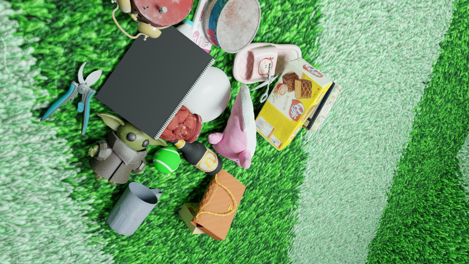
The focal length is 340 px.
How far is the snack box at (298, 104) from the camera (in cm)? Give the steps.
Edge pixels: (313, 67), (265, 139)
True span across the line of sight ≈ 22.9 cm
Apparent span = √((313 - 265)² + (139 - 67)²) = 87 px
Depth = focal length · true span / apparent span = 340 · 22.9 / 87 = 89.5 cm
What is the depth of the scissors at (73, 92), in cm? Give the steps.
Edge pixels: (101, 70), (81, 133)
True span across the line of sight ≈ 12.9 cm
Apparent span = √((101 - 81)² + (133 - 70)²) = 66 px
Depth = focal length · true span / apparent span = 340 · 12.9 / 66 = 66.5 cm
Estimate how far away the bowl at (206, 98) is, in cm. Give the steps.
Edge pixels: (223, 71), (191, 113)
True span across the line of sight ≈ 12.7 cm
Apparent span = √((223 - 191)² + (113 - 71)²) = 53 px
Depth = focal length · true span / apparent span = 340 · 12.7 / 53 = 81.5 cm
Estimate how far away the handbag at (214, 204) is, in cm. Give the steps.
Edge pixels: (232, 176), (206, 233)
True span across the line of sight ≈ 17.9 cm
Apparent span = √((232 - 206)² + (233 - 176)²) = 63 px
Depth = focal length · true span / apparent span = 340 · 17.9 / 63 = 96.6 cm
